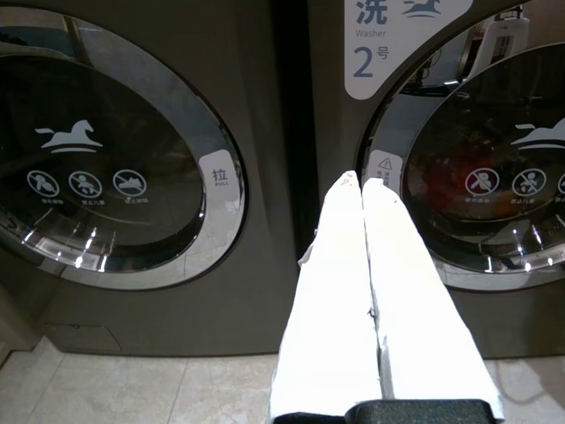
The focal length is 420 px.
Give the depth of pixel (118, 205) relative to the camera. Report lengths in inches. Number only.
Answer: 31.3
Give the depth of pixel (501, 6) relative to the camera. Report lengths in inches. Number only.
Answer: 19.2
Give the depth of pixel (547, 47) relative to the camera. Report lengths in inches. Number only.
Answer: 20.4
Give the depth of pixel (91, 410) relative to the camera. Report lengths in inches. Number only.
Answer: 42.7
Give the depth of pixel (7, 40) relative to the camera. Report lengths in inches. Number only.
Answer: 23.8
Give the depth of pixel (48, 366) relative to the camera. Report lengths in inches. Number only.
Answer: 47.3
